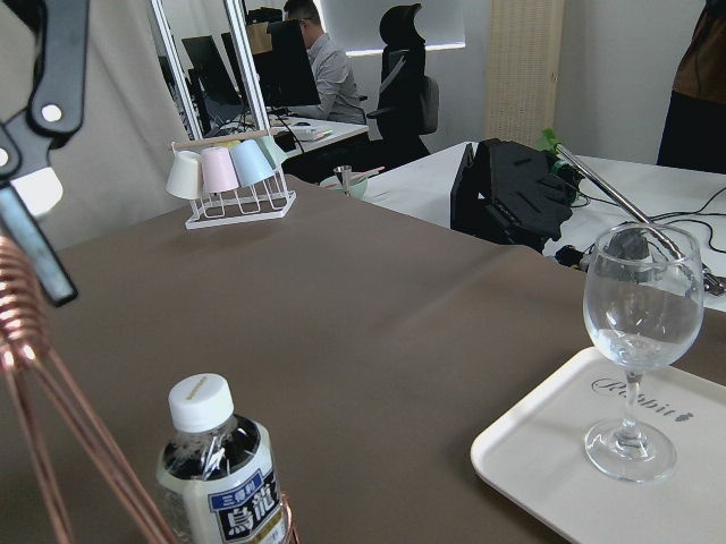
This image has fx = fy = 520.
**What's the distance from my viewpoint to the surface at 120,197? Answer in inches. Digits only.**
69.1

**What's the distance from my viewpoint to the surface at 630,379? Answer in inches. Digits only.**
15.8

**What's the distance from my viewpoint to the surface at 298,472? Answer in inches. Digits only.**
19.2

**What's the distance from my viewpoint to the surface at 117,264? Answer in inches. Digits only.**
41.0

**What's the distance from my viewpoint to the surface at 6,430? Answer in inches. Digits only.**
24.5

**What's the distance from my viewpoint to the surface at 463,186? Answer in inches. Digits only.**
38.3

